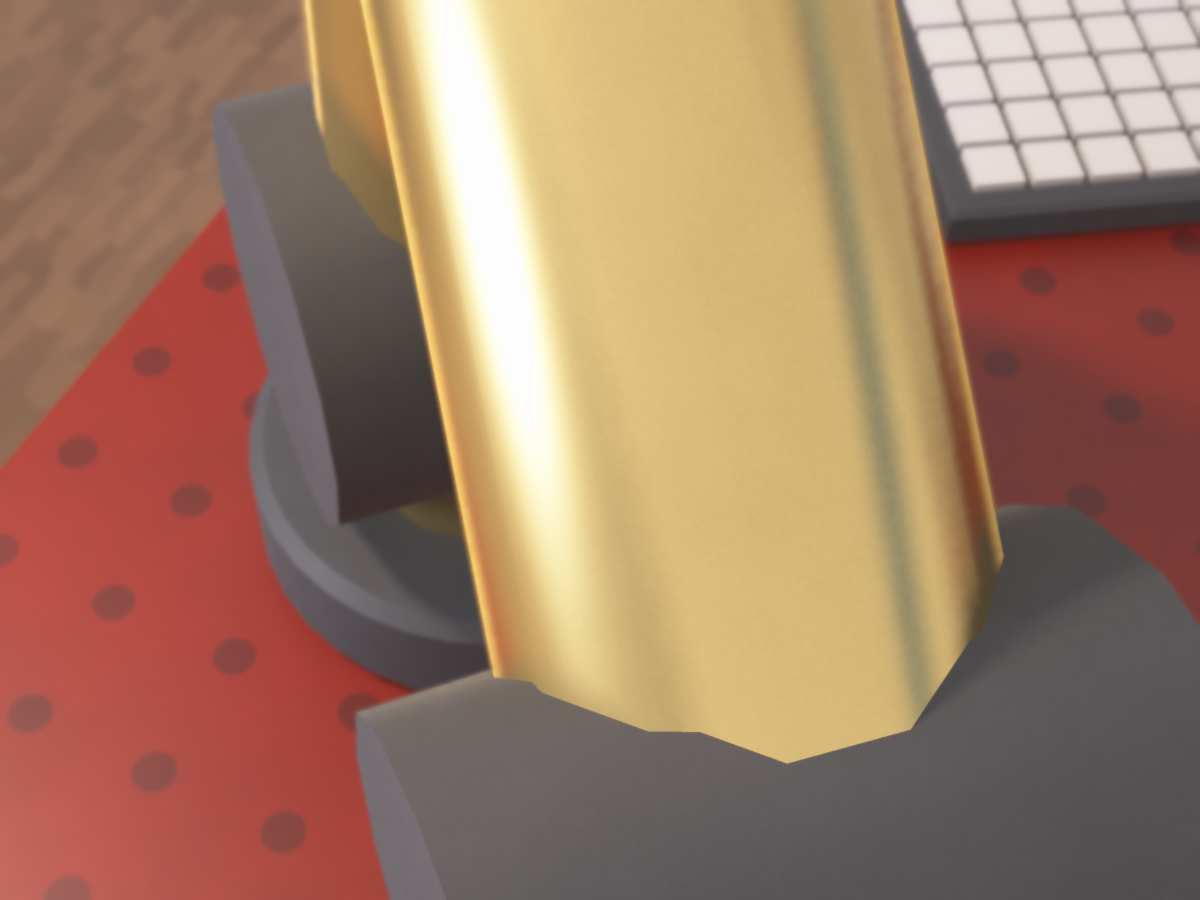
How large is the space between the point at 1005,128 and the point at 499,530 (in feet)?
1.278

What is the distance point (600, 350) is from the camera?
247 millimetres

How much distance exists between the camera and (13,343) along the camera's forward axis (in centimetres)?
133.9

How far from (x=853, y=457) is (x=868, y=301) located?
22mm

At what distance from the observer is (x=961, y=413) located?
267 millimetres

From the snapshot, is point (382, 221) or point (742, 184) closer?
point (742, 184)

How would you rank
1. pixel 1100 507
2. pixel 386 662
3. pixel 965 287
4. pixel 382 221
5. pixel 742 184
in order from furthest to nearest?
pixel 965 287 > pixel 1100 507 > pixel 386 662 > pixel 382 221 > pixel 742 184

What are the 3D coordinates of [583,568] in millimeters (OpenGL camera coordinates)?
(-2, -16, -251)

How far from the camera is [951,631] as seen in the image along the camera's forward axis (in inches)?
10.00

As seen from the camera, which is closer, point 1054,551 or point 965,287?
point 1054,551

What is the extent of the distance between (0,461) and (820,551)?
1118mm

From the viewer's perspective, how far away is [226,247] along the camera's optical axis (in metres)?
0.582

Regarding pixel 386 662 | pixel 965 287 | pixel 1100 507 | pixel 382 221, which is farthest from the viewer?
pixel 965 287

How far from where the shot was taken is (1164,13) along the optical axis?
63.8cm

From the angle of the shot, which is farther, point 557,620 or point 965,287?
point 965,287

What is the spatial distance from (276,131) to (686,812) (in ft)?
0.708

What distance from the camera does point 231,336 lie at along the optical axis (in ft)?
1.839

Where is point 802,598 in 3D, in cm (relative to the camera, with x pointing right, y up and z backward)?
(2.6, -1.9, -24.5)

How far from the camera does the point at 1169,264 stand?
590 mm

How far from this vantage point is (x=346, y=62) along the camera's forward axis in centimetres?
36.3

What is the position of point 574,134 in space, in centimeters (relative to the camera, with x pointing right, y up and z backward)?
(-0.3, 4.1, -24.6)

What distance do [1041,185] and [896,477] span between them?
1.191 feet
